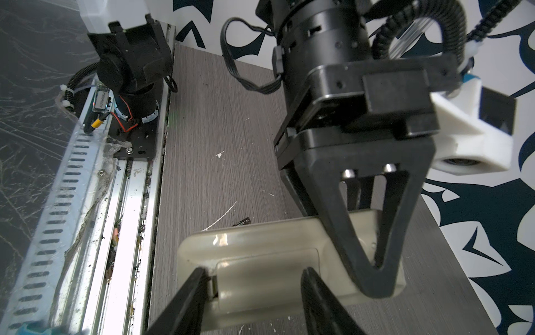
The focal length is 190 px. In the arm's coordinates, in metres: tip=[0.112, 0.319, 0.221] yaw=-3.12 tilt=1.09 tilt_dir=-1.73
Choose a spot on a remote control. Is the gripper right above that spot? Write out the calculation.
Remote control: at (260, 241)
Spot straight below the gripper: (252, 277)
Offset right in the image ≈ 0.003 m
Offset up in the image ≈ 0.016 m
Image right, in the arm's axes = (cos(yaw), sin(yaw)) = (cos(-3.12), sin(-3.12)) = (-1.000, -0.022)
Image up, in the arm's axes = (-sin(yaw), cos(yaw)) = (0.022, -1.000)
Move = offset right × image right + offset up × image up = 0.003 × (-1.000, -0.022) + 0.016 × (0.022, -1.000) = (-0.003, -0.016) m
Goal = tip + move = (0.112, 0.319) + (-0.003, -0.016) = (0.109, 0.303) m
Distance to move = √((-0.003)² + (-0.016)²) = 0.016 m
Lined up (within 0.02 m)? 0.016 < 0.02, so yes
